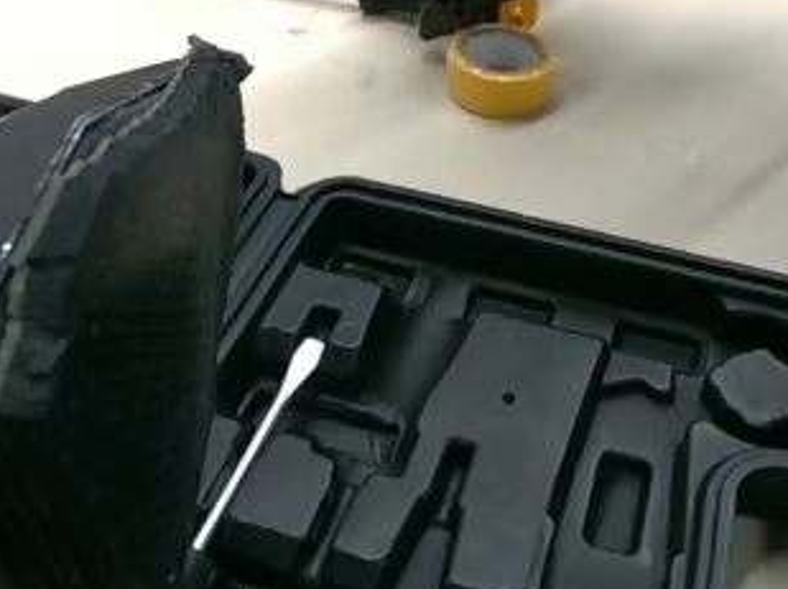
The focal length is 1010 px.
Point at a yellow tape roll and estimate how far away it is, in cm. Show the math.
Pixel: (503, 67)
Edges: (447, 71), (554, 71)
Size in the image = 554 - 447 = 107 px
Physical size ≈ 4.5 cm
Depth = focal length · physical size / size in the image = 1010 · 4.5 / 107 = 42.5 cm
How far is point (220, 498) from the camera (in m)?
0.242
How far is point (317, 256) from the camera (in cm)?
31.5
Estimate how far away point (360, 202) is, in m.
0.319
